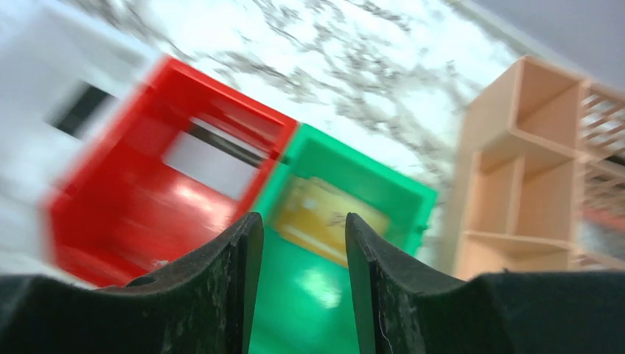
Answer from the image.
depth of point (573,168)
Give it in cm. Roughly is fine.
roughly 26 cm
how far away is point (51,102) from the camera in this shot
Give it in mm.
roughly 308 mm
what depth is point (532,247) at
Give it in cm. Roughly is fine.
roughly 25 cm
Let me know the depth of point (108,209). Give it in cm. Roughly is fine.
roughly 26 cm
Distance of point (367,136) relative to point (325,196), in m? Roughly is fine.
roughly 0.08 m
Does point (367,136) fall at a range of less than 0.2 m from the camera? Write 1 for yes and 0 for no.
0
